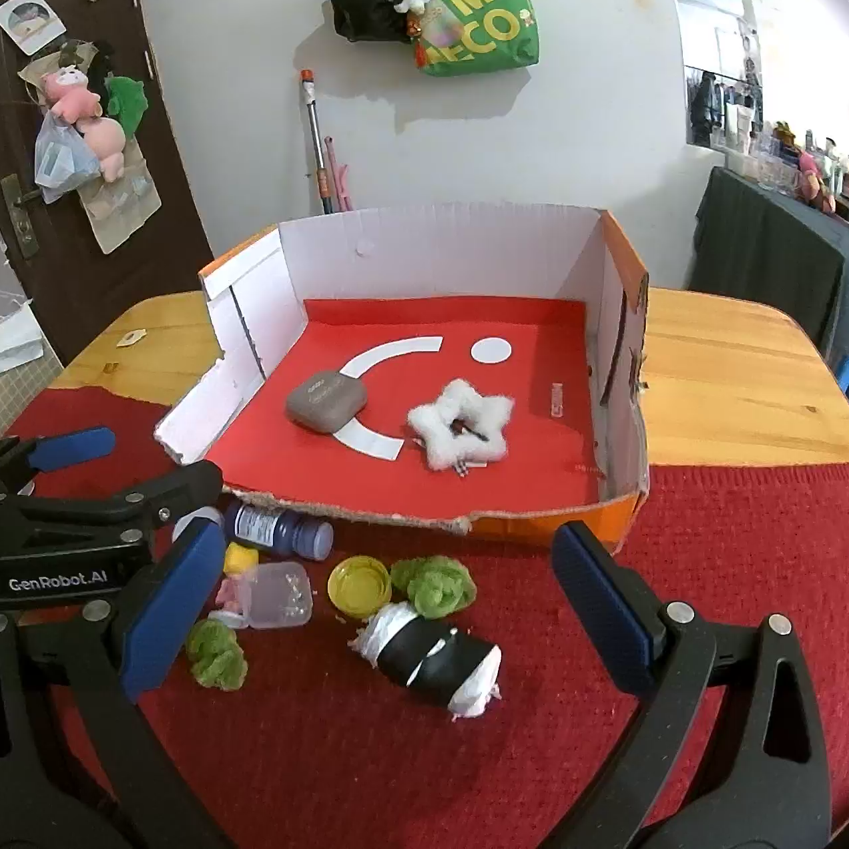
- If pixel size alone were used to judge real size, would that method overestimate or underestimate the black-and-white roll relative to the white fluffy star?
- overestimate
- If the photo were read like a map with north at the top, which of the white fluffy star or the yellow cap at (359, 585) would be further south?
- the yellow cap
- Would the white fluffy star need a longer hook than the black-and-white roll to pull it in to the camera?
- yes
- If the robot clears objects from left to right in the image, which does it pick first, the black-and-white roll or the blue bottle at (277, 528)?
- the blue bottle
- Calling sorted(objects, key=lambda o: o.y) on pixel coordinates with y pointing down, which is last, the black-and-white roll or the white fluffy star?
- the black-and-white roll
